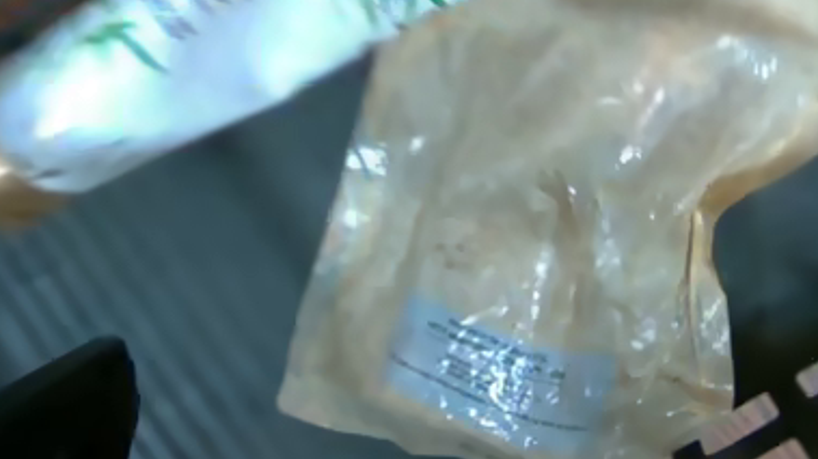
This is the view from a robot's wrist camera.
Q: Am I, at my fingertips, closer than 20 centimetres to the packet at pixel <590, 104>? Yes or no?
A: Yes
